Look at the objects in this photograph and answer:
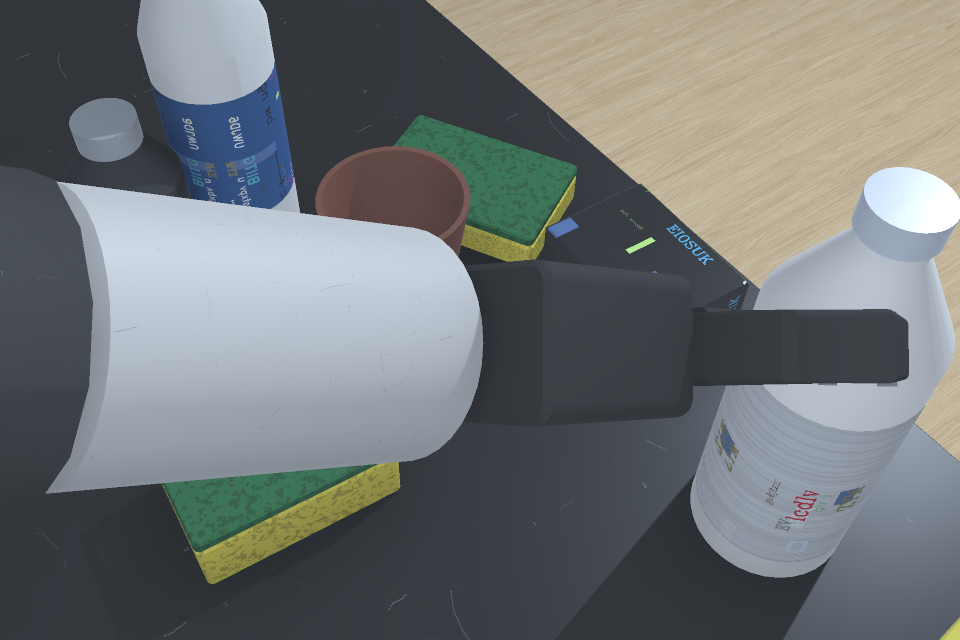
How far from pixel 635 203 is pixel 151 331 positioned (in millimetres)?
445

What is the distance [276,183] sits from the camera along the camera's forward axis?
0.528 metres

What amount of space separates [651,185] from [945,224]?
1269 millimetres

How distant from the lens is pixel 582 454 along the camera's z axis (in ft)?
1.604

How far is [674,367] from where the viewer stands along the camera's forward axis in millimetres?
205

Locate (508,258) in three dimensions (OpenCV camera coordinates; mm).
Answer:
(16, -34, 563)

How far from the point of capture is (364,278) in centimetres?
16.8

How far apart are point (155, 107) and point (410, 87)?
0.537 ft

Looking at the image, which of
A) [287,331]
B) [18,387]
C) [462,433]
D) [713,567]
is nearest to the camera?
[18,387]

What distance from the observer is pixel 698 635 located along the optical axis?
43.3 centimetres

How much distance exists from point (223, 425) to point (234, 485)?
29.5 cm

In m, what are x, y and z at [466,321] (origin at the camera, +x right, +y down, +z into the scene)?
(-0.002, 0.000, 0.182)

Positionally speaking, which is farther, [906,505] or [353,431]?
[906,505]

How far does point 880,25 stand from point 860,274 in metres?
1.708

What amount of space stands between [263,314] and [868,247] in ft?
0.767

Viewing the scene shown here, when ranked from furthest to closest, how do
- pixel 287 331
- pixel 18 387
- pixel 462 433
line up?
1. pixel 462 433
2. pixel 287 331
3. pixel 18 387

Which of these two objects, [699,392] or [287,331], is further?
[699,392]

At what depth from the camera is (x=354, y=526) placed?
0.463m

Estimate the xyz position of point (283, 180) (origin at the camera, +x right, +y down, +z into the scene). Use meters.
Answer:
(-0.103, -0.073, 0.533)

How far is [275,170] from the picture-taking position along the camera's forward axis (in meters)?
0.522

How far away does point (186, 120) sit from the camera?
48.1 cm

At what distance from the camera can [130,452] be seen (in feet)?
0.469

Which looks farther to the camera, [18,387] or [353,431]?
[353,431]
